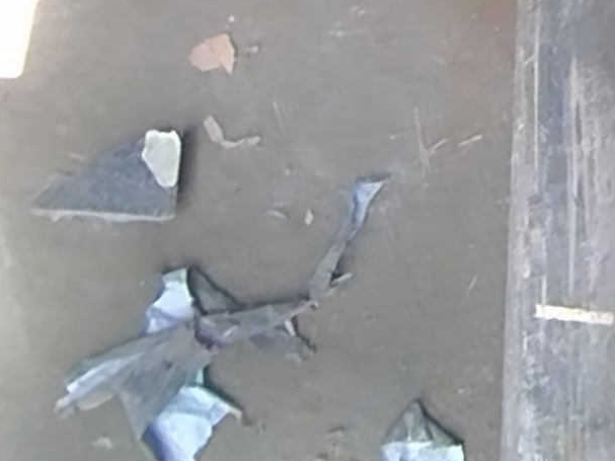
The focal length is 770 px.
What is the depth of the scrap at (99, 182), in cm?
50.3
